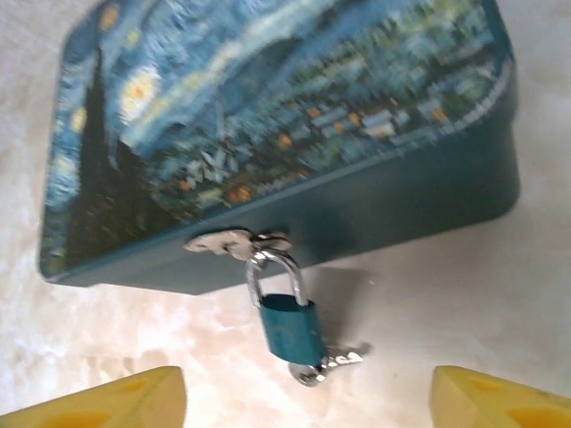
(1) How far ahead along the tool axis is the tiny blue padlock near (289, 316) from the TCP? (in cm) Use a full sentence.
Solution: Moving straight along its axis, the tool tip reaches the level of the tiny blue padlock near (289, 316) after 4.6 cm.
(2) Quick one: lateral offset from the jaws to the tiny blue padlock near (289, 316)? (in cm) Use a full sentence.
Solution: The lateral offset of the tiny blue padlock near (289, 316) from the gripper fingertips is 0.6 cm left.
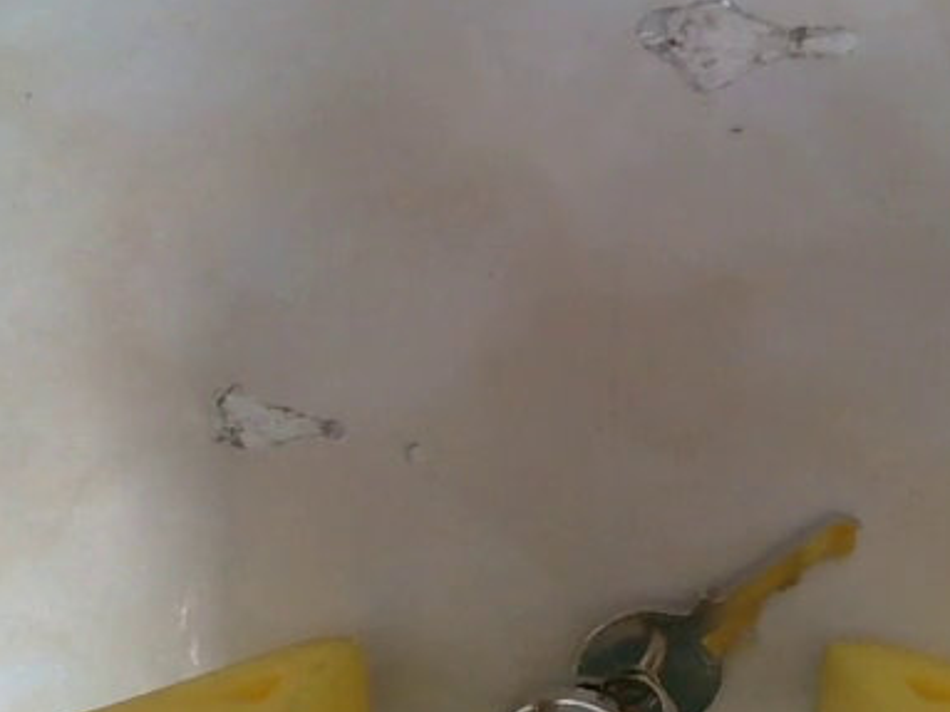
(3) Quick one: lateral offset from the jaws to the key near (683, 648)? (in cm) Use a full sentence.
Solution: The lateral offset of the key near (683, 648) from the gripper fingertips is 0.8 cm right.
